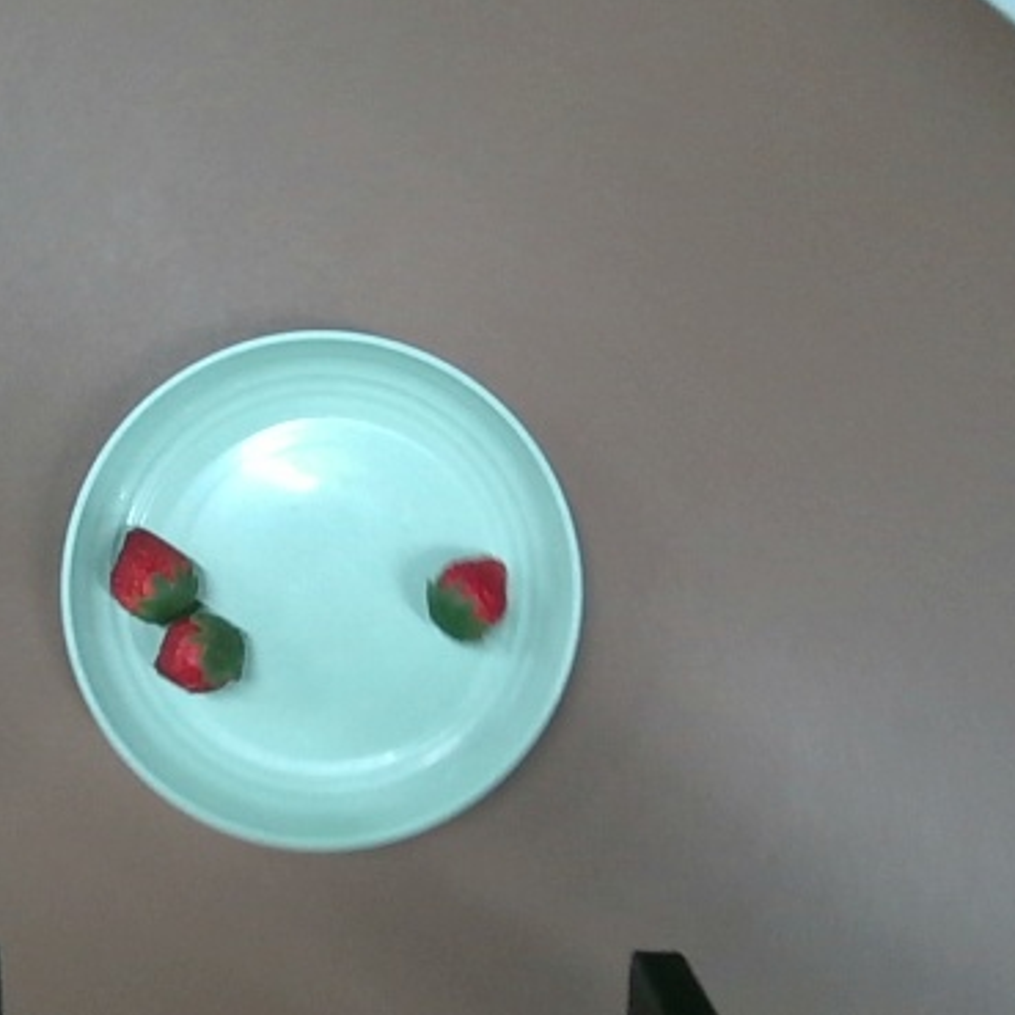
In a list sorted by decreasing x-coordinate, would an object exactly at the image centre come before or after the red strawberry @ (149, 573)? Before
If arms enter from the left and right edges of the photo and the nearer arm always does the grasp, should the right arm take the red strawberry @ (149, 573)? No
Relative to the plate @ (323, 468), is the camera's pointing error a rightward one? Yes
